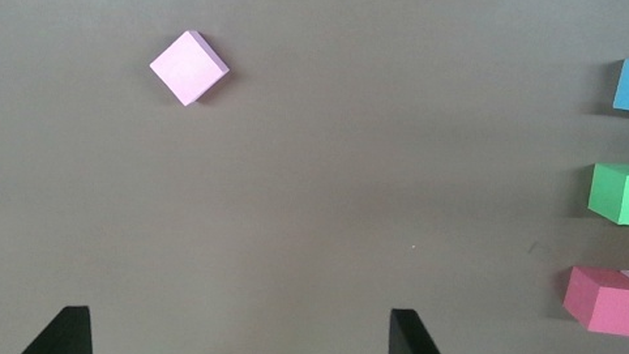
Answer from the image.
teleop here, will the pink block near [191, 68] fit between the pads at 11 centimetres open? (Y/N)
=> Y.
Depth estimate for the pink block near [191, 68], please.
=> Roughly 57.0 centimetres.
